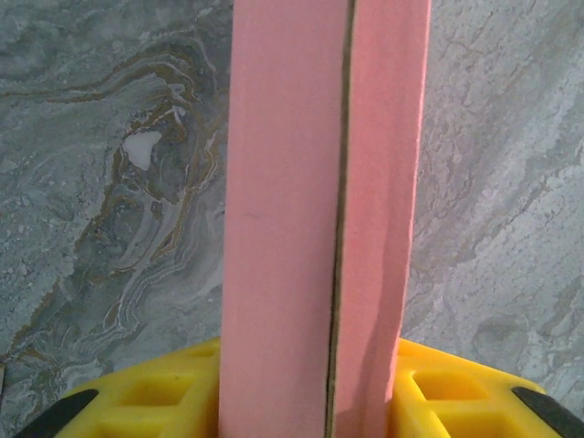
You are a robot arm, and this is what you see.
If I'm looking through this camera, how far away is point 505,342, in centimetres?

19.1 cm

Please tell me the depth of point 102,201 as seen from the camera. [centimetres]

19.3 cm

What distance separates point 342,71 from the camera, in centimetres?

5.5 cm

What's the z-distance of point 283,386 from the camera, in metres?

0.061 m

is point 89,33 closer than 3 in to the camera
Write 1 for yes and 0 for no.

0

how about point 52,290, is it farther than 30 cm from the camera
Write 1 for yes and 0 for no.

0

